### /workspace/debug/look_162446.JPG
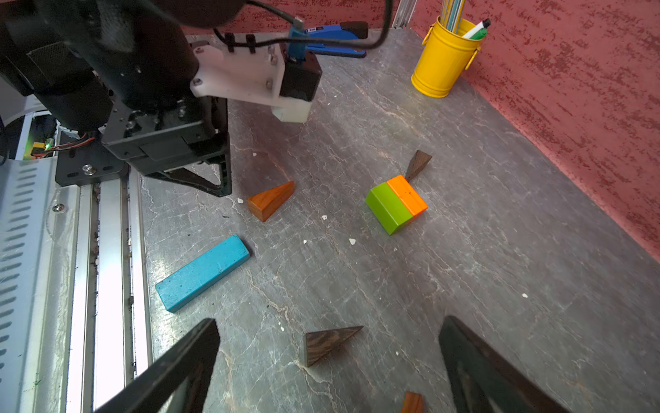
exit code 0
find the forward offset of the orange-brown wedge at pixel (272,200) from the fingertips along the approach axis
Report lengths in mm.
196 mm
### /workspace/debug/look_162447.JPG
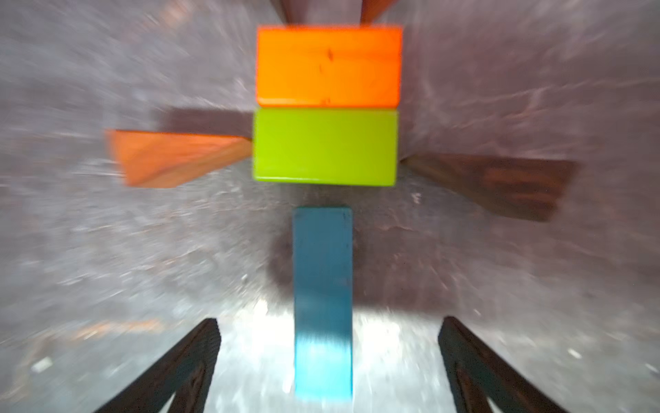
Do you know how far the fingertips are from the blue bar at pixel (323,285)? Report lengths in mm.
23 mm
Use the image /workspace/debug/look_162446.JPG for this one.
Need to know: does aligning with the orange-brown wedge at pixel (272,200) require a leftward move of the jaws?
yep
